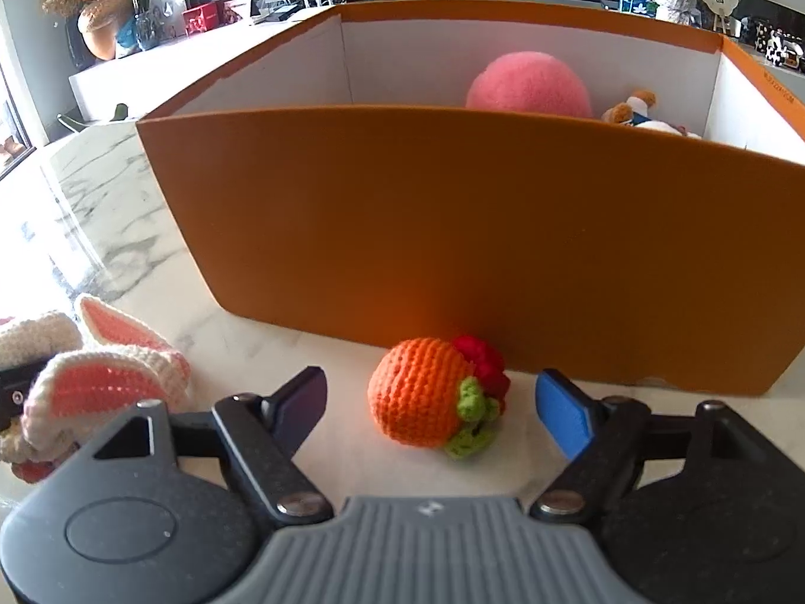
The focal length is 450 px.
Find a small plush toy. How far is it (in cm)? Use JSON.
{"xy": [435, 393], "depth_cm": 14.6}
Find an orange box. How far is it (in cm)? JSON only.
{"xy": [336, 198], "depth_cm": 15.1}
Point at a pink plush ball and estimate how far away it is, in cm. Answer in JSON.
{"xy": [536, 83], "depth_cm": 25.0}
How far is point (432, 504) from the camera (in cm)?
5.8
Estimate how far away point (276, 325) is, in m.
0.220
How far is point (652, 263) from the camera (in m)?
0.135
